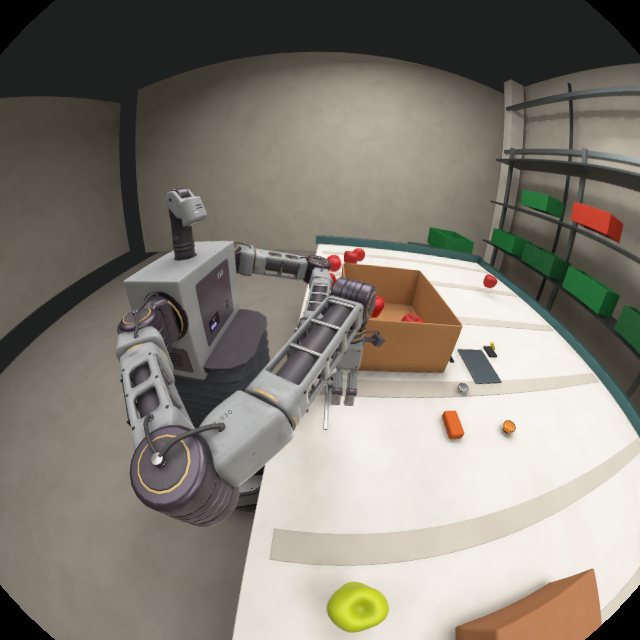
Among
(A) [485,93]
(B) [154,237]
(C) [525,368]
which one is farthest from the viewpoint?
(B) [154,237]

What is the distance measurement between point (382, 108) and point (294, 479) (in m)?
5.216

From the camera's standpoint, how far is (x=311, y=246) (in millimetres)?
4864

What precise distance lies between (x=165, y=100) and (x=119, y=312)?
464.8 cm

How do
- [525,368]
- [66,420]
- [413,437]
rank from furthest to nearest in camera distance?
[66,420]
[525,368]
[413,437]

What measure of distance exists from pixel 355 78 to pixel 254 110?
197.7 cm

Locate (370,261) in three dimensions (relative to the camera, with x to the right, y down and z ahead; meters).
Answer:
(0.417, -0.484, 2.003)

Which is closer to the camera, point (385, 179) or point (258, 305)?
point (258, 305)

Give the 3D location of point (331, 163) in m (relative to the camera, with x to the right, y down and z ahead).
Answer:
(0.211, -2.872, 3.978)

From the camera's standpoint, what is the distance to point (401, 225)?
450.3cm

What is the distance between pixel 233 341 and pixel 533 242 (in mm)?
4690

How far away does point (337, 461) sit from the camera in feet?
1.918

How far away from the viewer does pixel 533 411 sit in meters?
0.677

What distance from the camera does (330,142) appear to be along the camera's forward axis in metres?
3.761

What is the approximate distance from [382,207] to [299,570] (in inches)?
196.10

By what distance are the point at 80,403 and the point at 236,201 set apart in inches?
171.82

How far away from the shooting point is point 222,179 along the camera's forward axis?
164.50 inches

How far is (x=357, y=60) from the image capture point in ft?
9.129

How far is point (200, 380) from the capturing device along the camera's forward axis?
0.652m

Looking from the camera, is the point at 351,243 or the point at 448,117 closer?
the point at 351,243

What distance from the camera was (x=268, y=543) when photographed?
38.4 cm

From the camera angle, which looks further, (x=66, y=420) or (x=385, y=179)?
(x=385, y=179)

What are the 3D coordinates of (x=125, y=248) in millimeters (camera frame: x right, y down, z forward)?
(-5221, -1919, 5112)
